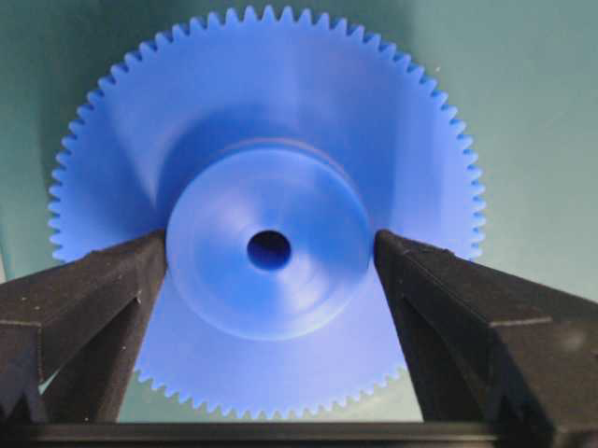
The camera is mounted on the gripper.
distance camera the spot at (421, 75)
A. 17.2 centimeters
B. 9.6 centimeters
A.
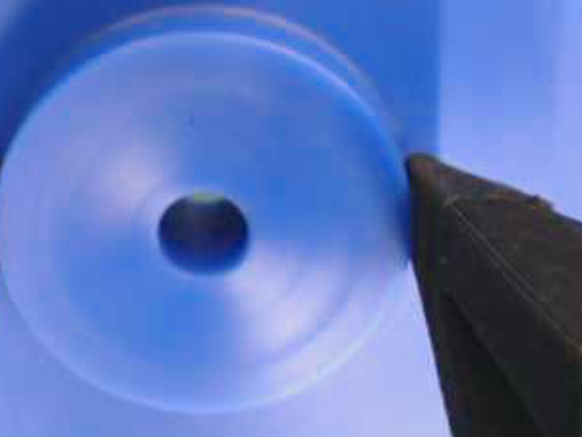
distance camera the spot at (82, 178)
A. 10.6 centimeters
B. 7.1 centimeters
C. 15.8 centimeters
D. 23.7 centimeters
C.
